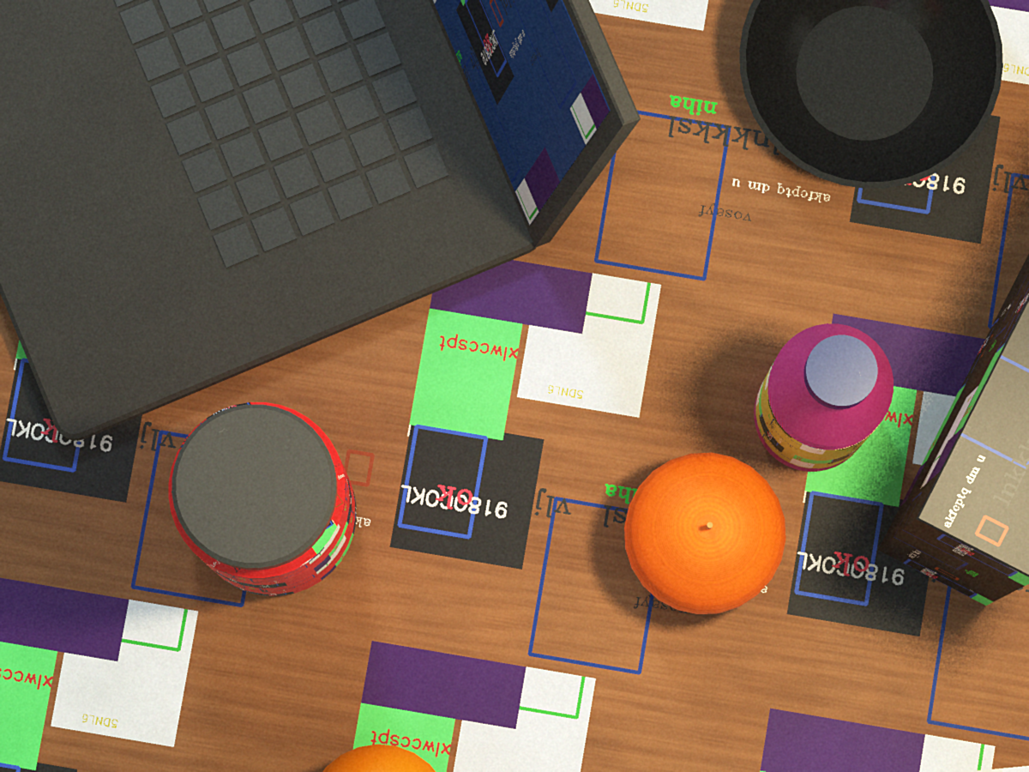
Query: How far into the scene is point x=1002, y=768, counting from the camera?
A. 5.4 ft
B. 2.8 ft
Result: A
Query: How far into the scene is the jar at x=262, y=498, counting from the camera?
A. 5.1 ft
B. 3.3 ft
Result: A
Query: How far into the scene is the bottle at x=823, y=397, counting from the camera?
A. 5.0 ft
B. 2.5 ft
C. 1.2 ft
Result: A
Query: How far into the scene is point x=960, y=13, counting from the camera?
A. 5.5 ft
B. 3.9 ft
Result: A
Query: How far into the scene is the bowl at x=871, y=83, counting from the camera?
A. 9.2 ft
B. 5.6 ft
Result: B
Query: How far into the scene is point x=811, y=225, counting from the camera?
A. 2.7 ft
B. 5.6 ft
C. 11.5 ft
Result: B
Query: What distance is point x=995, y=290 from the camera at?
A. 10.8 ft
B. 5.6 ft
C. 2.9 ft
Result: B
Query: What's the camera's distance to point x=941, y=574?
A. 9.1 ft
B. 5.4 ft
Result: B
